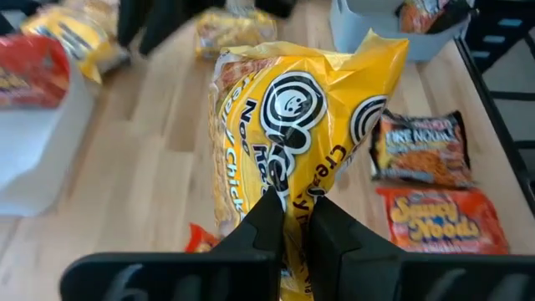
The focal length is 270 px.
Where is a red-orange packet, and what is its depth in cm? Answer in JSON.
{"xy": [443, 221], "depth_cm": 30.2}
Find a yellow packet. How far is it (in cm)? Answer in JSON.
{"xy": [299, 96], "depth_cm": 8.5}
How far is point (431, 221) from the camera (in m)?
0.302
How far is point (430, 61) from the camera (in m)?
0.481
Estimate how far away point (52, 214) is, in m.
0.307
